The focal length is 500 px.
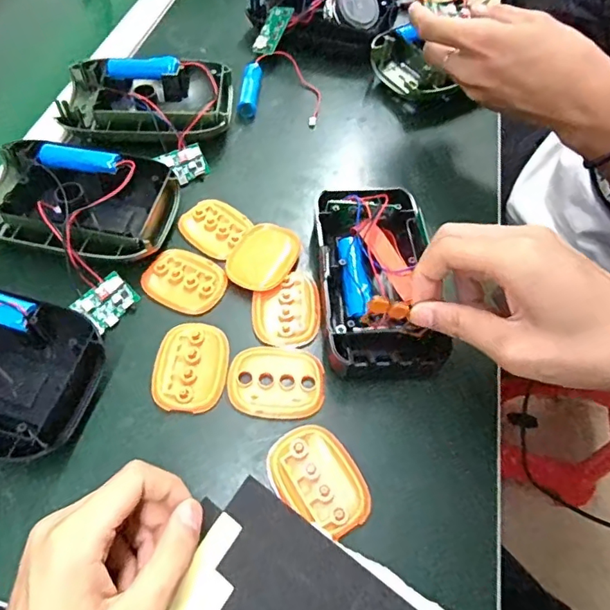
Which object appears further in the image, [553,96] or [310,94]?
[310,94]

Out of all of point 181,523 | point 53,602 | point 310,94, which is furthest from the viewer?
point 310,94

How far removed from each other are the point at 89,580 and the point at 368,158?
0.387 metres

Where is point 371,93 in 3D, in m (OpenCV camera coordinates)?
(0.068, -0.221, 0.510)

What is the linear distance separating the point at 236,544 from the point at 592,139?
36.1 cm

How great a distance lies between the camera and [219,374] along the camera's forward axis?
1.112 feet

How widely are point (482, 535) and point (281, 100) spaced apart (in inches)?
16.12

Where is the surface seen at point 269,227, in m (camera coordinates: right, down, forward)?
(-0.029, -0.063, 0.394)

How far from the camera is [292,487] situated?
30.3 cm

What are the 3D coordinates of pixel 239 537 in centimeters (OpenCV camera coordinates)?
(-3.7, 12.8, 29.0)

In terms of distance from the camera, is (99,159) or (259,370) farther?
(99,159)

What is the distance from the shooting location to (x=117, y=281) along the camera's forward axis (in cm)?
36.0

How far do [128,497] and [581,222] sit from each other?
542mm

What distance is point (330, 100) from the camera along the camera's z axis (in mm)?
496

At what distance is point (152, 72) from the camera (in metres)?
0.455

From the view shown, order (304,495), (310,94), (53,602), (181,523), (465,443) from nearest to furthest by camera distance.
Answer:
(53,602), (181,523), (304,495), (465,443), (310,94)

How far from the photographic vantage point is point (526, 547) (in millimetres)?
955

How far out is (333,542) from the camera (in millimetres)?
291

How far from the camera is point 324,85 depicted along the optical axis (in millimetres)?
510

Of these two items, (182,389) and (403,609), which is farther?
(182,389)

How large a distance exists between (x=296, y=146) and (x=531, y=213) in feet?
1.141

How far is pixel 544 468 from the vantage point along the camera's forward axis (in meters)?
0.928

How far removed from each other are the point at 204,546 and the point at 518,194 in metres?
0.581
